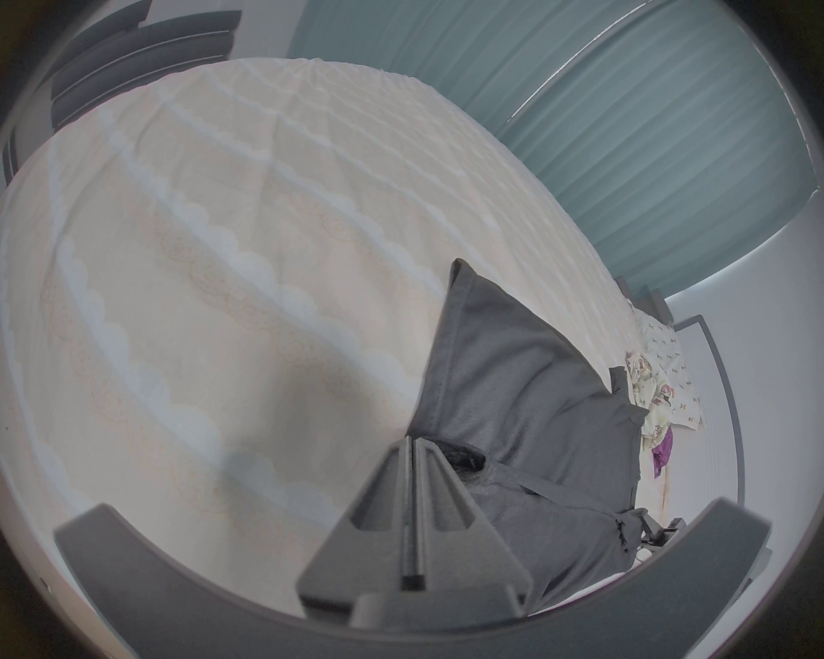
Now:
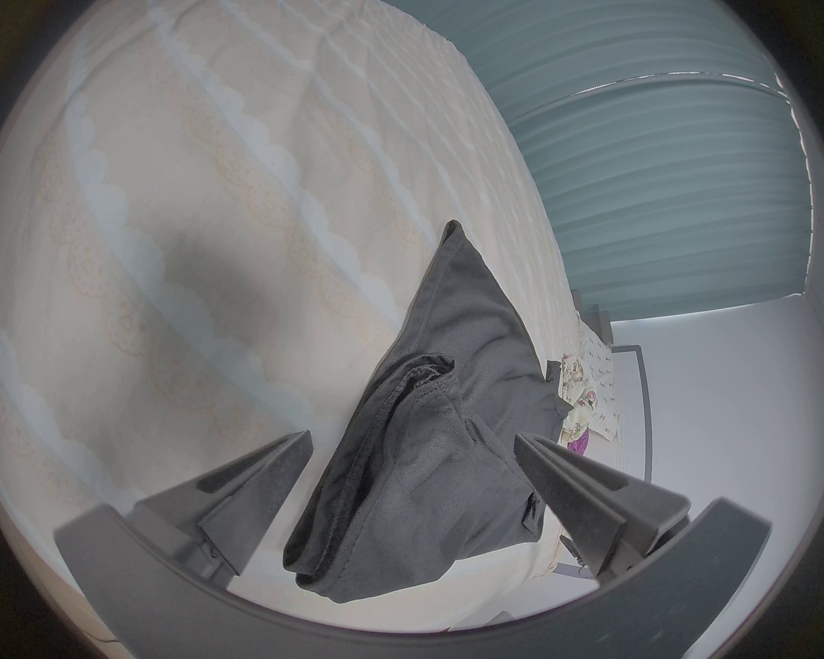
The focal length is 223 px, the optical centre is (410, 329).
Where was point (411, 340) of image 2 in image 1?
[431, 411]
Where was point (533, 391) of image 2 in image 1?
[599, 412]
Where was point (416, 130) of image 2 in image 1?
[395, 177]
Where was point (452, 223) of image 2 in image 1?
[456, 262]
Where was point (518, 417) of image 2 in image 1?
[585, 449]
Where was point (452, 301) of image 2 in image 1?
[475, 349]
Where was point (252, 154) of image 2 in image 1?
[226, 264]
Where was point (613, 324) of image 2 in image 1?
[668, 301]
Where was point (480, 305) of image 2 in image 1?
[511, 341]
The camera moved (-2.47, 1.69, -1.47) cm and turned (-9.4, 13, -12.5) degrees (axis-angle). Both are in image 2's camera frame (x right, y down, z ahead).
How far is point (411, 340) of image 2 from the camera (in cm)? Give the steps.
In image 1: (431, 411)
Lens distortion: small
Without the rotation = (431, 411) rotated by (9.4, -13, 12.5) degrees = (367, 369)
Disparity in x = 367 − 411 = -44 px
Pixels from centre = 367 − 410 = -43 px
Depth = (focal length × move right − pixels from centre × move ahead) / disparity = (223 × (-2.47) − (-43) × (-1.47)) / (-44) = (-550.81 − 63.21) / (-44) = -614.02 / (-44) = 14.0 cm
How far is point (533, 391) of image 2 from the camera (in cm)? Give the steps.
In image 1: (599, 412)
Lens distortion: too large to triangulate
Depth by eye ≈ 31.5 cm
